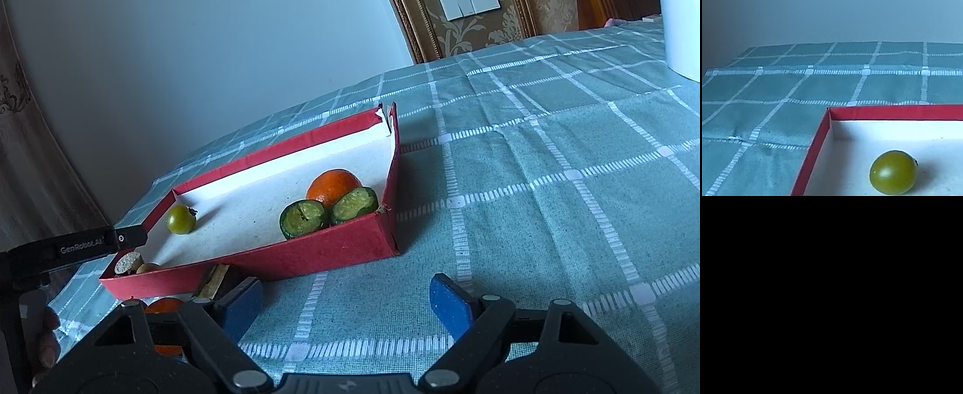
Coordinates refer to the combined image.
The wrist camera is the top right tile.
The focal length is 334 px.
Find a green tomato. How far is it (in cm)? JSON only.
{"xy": [893, 173], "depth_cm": 23.9}
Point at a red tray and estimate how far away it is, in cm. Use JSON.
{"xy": [962, 111], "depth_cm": 31.5}
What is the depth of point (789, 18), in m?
0.79
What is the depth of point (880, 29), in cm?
83.2
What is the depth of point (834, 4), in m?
0.79
